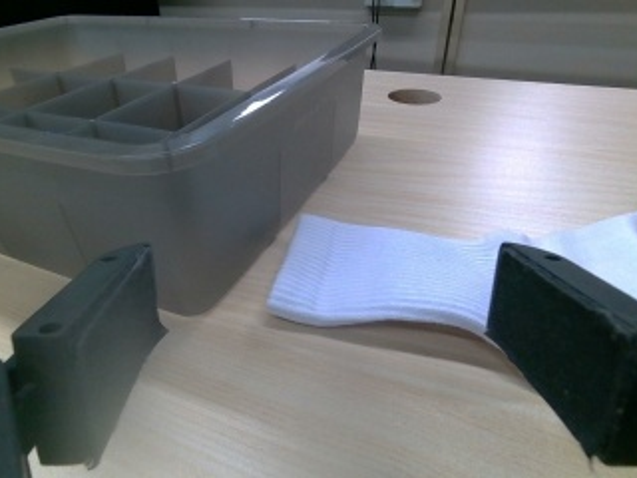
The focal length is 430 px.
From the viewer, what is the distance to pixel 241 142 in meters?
0.159

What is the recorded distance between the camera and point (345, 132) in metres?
0.291

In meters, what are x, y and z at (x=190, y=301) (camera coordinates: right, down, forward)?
(-0.052, 0.025, 0.170)

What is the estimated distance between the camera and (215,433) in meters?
0.135

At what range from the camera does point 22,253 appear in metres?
0.198

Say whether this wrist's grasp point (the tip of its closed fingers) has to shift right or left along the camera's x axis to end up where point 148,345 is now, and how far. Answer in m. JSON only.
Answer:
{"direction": "left", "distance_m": 0.037}

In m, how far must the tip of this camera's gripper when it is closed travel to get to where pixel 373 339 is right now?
0.068

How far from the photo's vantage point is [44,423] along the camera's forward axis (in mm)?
62

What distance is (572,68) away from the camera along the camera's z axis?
139.9 centimetres

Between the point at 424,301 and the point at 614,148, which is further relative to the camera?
the point at 614,148

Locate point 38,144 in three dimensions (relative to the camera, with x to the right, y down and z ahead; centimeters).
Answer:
(-9.1, -3.1, 13.3)

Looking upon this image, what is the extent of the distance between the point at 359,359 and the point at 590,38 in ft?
5.127

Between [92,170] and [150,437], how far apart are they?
0.089 m

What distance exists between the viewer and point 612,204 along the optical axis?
25.3cm

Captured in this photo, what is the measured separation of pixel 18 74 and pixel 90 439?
373mm

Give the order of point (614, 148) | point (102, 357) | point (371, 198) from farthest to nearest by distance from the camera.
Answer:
point (614, 148) > point (371, 198) > point (102, 357)

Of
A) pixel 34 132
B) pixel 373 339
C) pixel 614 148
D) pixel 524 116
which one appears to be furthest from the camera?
pixel 524 116

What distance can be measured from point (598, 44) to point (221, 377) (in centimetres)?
160.1

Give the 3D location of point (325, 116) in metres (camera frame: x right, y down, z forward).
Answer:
(0.003, -0.068, 0.242)

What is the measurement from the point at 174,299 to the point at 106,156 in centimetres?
6.8

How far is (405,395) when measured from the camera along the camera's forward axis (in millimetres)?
149

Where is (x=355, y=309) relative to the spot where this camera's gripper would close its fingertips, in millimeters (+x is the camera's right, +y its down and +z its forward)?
(14, 20, 64)

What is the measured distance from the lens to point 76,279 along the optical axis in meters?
0.077

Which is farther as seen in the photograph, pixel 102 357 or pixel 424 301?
pixel 424 301

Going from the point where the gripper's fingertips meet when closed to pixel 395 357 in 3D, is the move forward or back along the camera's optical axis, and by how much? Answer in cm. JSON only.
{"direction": "forward", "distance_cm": 5.0}

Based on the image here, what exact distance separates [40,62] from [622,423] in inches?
17.59
